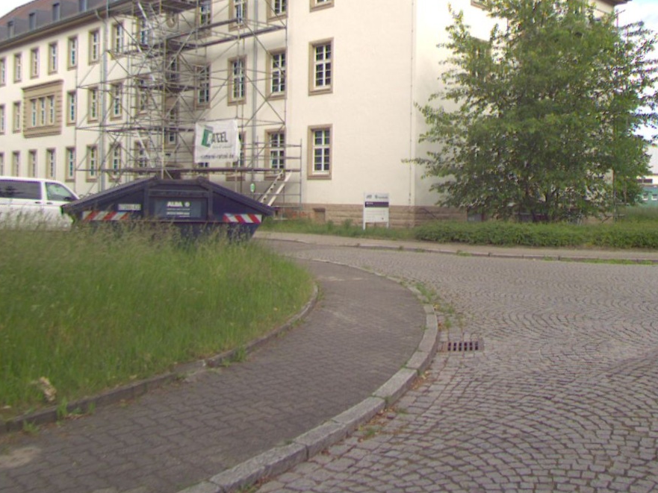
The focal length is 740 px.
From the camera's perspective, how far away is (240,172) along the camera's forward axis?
35.0 metres

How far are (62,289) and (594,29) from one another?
70.2 ft

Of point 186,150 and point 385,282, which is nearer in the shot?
point 385,282

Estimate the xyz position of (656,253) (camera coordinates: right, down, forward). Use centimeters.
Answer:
(858, 19, 1906)

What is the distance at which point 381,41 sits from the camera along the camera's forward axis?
2838 centimetres

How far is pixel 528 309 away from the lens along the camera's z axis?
9711mm

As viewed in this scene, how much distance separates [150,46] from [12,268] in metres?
30.2

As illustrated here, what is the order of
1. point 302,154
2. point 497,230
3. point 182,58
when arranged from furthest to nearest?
1. point 182,58
2. point 302,154
3. point 497,230

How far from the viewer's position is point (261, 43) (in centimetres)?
3381

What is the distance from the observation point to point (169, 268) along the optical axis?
9.65 metres

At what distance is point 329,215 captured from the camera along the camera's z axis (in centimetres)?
3082

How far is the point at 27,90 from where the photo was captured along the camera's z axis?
172 ft

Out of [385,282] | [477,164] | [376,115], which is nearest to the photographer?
[385,282]

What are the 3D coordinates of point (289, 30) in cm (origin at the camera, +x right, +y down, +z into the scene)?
(-176, -920, 3233)

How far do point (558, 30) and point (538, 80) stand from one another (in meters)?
1.58

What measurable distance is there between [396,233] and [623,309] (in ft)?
48.7

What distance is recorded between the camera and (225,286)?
920 centimetres

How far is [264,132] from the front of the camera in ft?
111

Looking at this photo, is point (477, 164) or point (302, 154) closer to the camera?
point (477, 164)

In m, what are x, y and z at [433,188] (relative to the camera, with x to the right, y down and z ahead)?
(4.04, -2.16, 28.20)

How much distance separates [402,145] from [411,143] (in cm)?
45

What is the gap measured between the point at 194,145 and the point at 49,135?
2203 centimetres

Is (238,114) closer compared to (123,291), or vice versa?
(123,291)
